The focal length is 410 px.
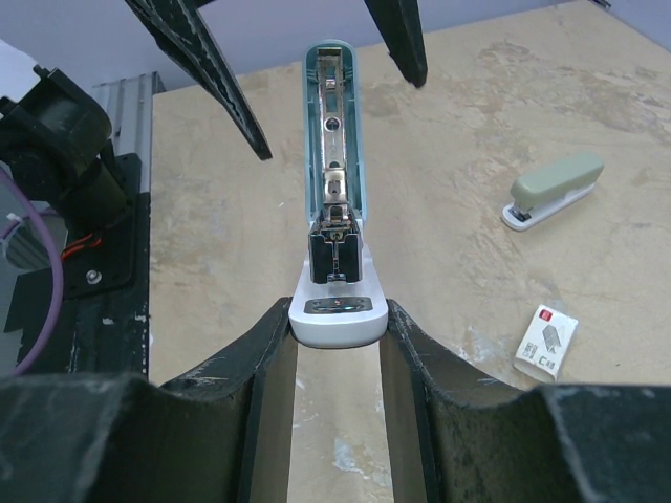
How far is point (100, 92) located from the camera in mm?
605

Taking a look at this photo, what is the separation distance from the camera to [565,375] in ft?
1.02

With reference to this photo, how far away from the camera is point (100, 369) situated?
342 mm

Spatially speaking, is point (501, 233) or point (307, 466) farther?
point (501, 233)

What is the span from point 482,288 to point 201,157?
35.8 cm

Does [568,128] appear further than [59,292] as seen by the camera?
Yes

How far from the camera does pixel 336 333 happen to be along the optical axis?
11.0 cm

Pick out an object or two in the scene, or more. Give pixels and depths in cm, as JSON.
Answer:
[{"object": "small grey-green oblong stapler", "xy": [556, 189], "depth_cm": 36.7}]

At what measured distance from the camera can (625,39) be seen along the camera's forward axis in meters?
0.58

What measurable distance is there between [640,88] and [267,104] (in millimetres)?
477

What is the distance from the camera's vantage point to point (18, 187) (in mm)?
346

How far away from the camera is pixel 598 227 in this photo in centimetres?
38.9

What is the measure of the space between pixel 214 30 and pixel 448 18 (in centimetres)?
36.5

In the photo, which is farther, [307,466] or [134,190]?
[134,190]

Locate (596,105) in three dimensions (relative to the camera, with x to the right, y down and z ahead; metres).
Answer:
(0.308, -0.186, 0.498)

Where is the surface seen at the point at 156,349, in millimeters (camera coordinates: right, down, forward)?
(-161, 79, 353)

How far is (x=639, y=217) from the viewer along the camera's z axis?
1.285 feet

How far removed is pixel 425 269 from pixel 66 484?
36.2cm
